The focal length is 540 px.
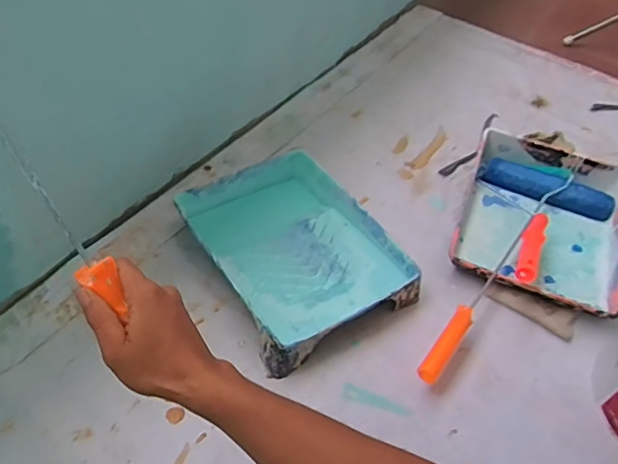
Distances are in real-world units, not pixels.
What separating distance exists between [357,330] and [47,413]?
17.61 inches

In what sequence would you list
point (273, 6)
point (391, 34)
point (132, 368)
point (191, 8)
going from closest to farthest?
point (132, 368) → point (191, 8) → point (273, 6) → point (391, 34)

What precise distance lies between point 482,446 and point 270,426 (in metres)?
0.429

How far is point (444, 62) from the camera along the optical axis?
131.9 cm

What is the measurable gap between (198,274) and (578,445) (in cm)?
59.1

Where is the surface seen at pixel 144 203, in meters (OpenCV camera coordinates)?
(-0.286, -0.050, 0.915)

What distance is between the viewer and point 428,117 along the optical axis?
48.70 inches

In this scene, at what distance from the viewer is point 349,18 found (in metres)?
1.231

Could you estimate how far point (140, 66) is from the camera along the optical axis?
79.6cm

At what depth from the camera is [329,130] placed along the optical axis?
3.743ft

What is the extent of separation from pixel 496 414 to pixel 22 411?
636 mm

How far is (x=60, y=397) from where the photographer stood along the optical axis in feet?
2.311

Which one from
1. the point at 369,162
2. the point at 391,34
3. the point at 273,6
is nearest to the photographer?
the point at 273,6

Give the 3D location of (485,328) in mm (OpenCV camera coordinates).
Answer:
(271, 148, 845)

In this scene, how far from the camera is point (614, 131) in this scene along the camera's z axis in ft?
3.902

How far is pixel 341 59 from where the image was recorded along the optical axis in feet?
4.125

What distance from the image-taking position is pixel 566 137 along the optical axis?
1156mm

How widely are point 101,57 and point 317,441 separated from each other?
60.1cm

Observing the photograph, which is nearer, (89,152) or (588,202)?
(89,152)

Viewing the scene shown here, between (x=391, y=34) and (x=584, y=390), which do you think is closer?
(x=584, y=390)

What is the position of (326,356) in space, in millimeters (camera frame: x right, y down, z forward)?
(25, 181, 783)

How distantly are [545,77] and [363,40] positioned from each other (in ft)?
1.452

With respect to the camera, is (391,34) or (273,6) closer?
(273,6)
